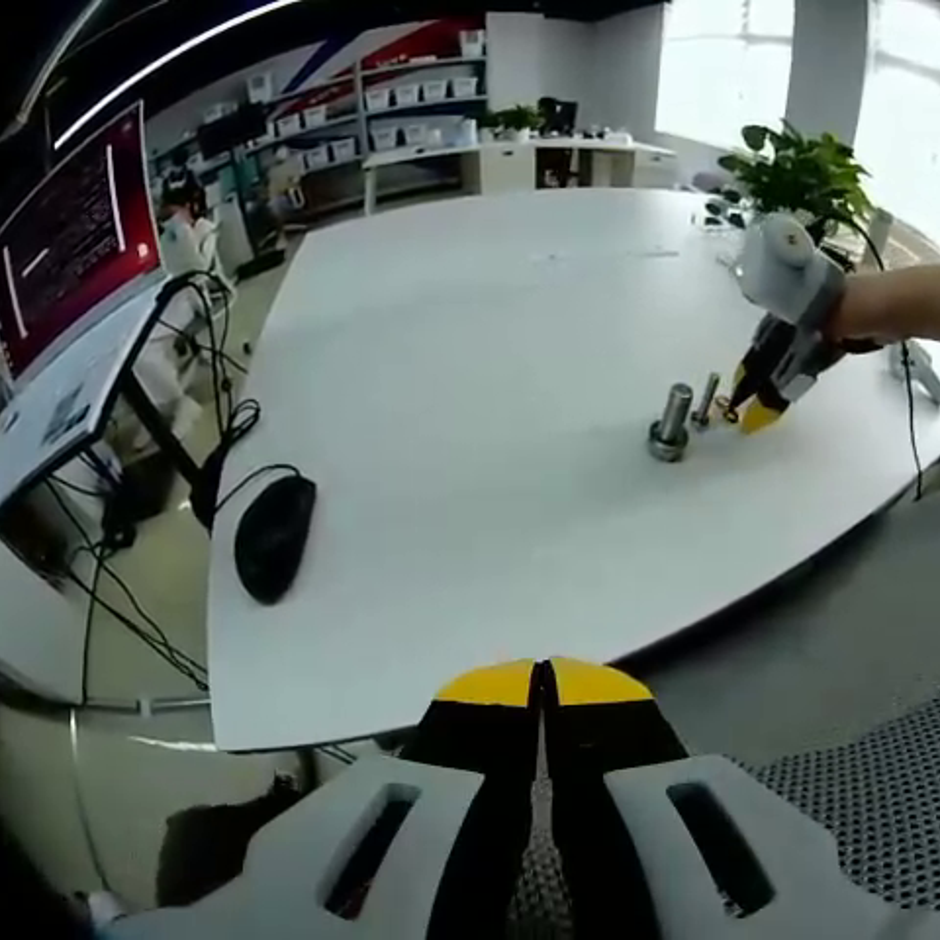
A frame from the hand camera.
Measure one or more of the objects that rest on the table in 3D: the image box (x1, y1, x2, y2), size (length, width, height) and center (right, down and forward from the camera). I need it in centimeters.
- black computer mouse: [235, 474, 315, 605]; [10.4, 6.0, 3.3]; [-16.0, 5.4, 31.3] cm
- large metal bolt: [648, 382, 693, 462]; [3.5, 2.5, 6.6]; [16.5, -3.5, 31.1] cm

